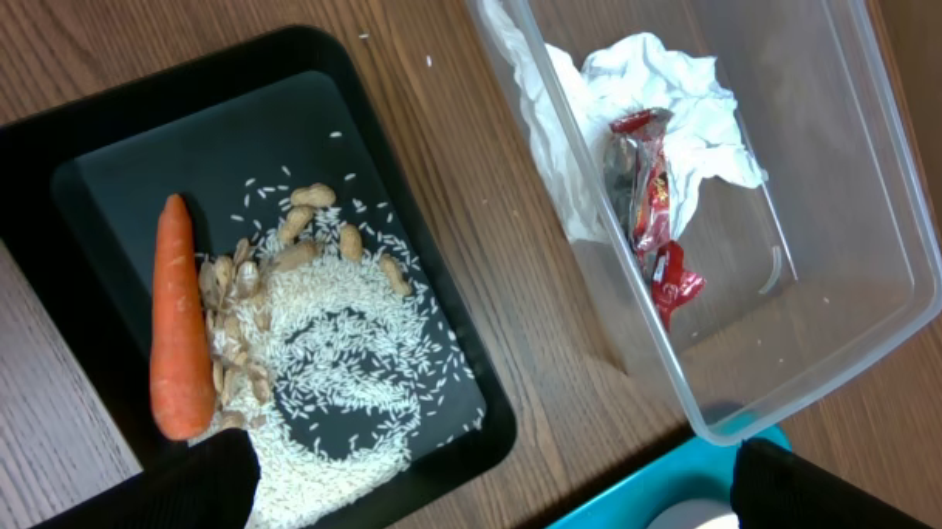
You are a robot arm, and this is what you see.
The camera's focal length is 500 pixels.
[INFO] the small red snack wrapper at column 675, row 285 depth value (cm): 31.7
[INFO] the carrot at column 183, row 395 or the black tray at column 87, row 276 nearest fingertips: carrot
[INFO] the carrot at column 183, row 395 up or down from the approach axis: down
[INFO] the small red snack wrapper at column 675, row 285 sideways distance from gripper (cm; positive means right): 11.3
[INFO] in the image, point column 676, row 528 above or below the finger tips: below
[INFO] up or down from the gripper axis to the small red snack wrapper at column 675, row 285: down
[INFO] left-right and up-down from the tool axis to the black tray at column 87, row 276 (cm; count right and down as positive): -22.8, 4.7
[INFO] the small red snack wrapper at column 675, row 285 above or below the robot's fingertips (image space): above
